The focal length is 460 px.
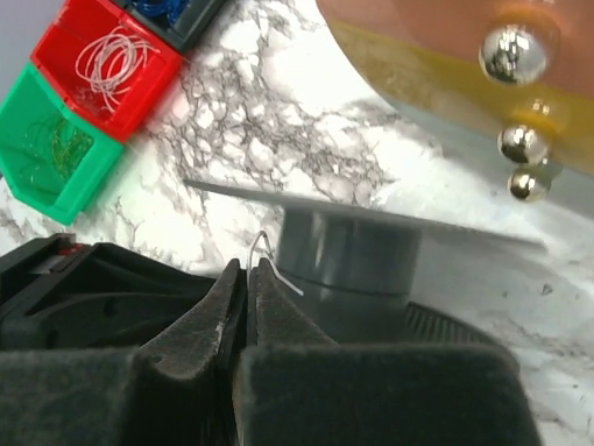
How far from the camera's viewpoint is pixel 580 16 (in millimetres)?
130

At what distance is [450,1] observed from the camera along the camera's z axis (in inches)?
6.14

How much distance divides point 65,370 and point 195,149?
1.561 ft

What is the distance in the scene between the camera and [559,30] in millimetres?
139

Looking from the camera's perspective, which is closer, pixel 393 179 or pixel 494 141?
pixel 494 141

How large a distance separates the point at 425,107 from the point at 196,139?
29.3 cm

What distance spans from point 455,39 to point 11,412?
0.186m

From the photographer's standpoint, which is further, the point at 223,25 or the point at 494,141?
the point at 223,25

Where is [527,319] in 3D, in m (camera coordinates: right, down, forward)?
(0.154, 0.065, 0.316)

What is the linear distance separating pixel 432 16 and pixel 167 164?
1.276ft

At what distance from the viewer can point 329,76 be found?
428 mm

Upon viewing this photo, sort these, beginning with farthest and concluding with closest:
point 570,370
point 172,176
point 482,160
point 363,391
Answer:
point 172,176
point 482,160
point 570,370
point 363,391

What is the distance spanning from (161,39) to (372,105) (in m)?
0.246

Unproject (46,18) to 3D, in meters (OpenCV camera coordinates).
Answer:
(-0.366, -0.299, 0.632)

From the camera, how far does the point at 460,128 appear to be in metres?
0.269

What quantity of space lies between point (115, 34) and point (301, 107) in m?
0.313

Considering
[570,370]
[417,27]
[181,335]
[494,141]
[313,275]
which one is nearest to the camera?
[181,335]

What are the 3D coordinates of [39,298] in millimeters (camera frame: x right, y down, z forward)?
(-97, 28, 166)

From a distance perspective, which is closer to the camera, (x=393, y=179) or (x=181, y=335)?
(x=181, y=335)

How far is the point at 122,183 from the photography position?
0.536 metres

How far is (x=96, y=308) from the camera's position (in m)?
0.177

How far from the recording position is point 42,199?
1.693ft

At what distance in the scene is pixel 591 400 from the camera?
292 millimetres
